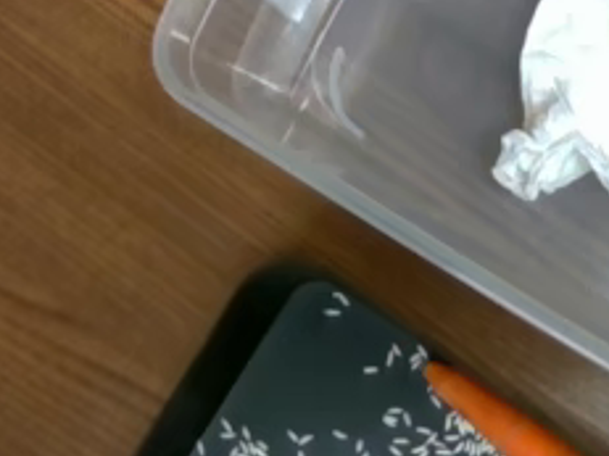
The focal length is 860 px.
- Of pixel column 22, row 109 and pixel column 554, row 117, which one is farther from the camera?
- Pixel column 22, row 109.
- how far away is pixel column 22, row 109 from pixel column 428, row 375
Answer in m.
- 0.217 metres.
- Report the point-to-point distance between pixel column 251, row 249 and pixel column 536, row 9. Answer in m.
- 0.159 metres.
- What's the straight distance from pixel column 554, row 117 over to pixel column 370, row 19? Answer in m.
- 0.098 metres.
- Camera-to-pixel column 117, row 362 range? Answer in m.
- 0.407 metres.
